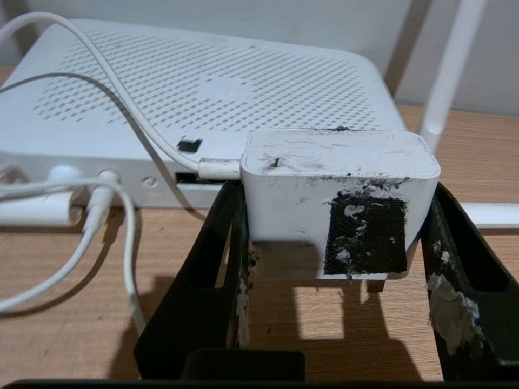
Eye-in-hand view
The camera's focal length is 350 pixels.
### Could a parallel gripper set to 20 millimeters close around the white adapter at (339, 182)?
No.

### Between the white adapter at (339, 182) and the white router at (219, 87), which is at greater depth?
white router

